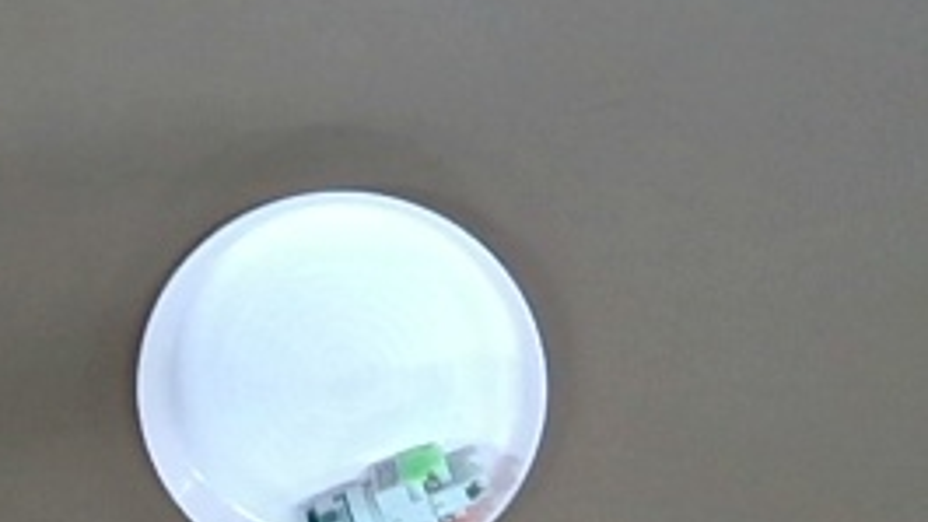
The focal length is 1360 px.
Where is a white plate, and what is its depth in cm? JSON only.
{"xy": [334, 331], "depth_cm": 62.4}
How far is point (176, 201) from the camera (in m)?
0.622
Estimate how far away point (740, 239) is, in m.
0.616
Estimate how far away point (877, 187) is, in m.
0.610
